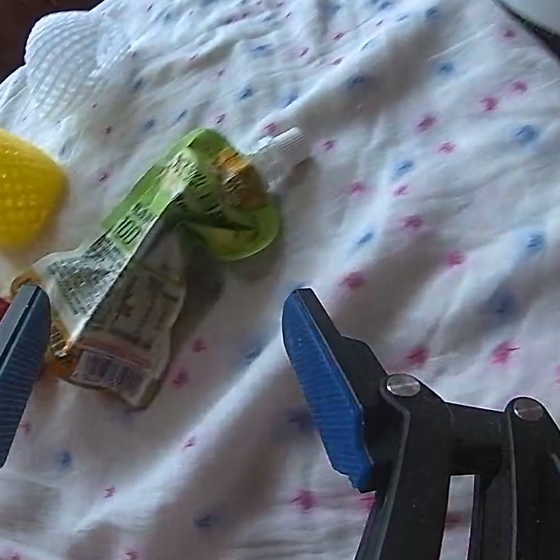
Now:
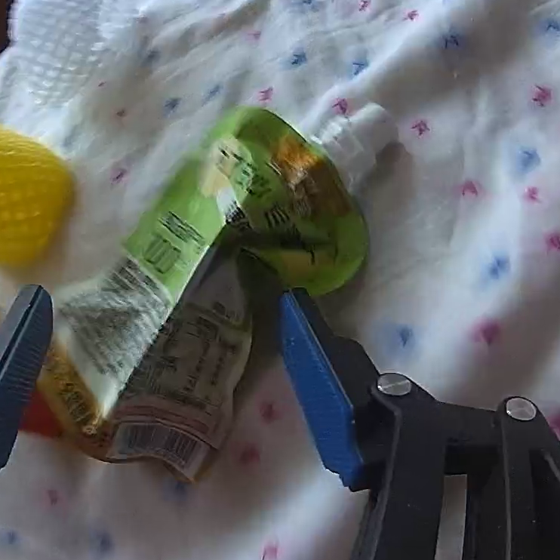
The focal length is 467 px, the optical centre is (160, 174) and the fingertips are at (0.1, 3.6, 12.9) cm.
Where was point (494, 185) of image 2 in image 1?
[376, 185]
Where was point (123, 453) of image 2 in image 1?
[85, 378]
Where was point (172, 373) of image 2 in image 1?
[127, 319]
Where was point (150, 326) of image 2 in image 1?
[114, 279]
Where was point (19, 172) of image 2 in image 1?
[22, 169]
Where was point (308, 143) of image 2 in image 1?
[241, 155]
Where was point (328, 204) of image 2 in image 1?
[252, 198]
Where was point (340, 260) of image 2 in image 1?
[259, 239]
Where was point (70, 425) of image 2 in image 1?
[46, 354]
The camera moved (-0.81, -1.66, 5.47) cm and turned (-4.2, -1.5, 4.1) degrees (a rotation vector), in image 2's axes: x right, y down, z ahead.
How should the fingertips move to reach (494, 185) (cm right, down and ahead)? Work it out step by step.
In image 1: (376, 185)
Lens distortion: too large to triangulate
Depth by eye ≈ 10.6 cm
Right of the camera ≈ 9.4 cm
Down from the camera ≈ 0.3 cm
Offset = (right, down, depth) - fingertips = (9.4, 0.3, 10.6) - (0.1, 3.6, 12.9) = (9.3, -3.3, -2.3) cm
Between the fingers? no
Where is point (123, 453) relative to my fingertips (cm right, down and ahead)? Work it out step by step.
In image 1: (85, 378)
Lens distortion: too large to triangulate
Depth by eye ≈ 12.3 cm
Right of the camera ≈ -1.1 cm
Down from the camera ≈ 8.5 cm
Offset = (right, down, depth) - fingertips = (-1.1, 8.5, 12.3) - (0.1, 3.6, 12.9) = (-1.2, 4.9, -0.6) cm
Between the fingers? no
